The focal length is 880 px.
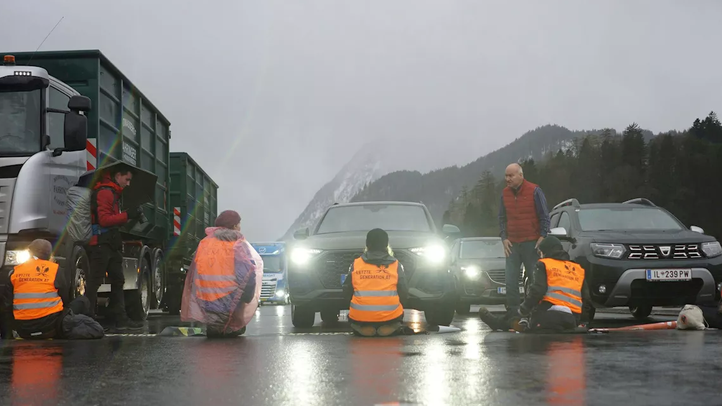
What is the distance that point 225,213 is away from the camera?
33.5ft

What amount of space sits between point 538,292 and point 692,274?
3635mm

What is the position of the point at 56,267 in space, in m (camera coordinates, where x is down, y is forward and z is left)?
(0.70, 9.60, 3.32)

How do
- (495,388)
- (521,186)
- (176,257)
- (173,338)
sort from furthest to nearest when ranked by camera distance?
(176,257) > (521,186) > (173,338) > (495,388)

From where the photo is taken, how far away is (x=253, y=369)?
6457mm

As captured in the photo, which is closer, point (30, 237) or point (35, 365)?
point (35, 365)

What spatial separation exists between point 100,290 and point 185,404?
8412 mm

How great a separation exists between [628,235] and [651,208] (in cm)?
185

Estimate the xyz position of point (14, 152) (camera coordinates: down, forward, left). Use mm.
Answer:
(-620, 10911, 4289)

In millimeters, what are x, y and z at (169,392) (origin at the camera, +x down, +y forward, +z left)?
(1130, 5264, 1141)

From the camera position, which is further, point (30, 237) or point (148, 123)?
point (148, 123)

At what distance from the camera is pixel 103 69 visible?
13002mm

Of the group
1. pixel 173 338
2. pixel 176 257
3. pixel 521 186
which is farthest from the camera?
pixel 176 257

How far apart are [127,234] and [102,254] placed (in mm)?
2530

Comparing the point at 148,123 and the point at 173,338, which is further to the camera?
the point at 148,123

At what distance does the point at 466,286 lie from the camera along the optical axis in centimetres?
1787

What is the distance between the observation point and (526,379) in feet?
18.4

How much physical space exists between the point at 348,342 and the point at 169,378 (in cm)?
315

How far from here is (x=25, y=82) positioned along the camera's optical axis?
11160 millimetres

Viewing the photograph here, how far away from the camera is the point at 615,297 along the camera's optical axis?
12.0 m

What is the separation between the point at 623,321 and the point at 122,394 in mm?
9741

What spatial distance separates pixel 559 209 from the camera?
1473 cm

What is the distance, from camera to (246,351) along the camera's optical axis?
8.11 metres
